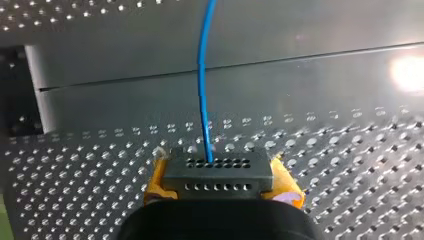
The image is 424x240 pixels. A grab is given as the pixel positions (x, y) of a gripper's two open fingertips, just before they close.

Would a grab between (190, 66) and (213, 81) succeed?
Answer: No

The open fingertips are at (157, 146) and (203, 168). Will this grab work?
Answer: No

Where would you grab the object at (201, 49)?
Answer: [[188, 75], [216, 70]]

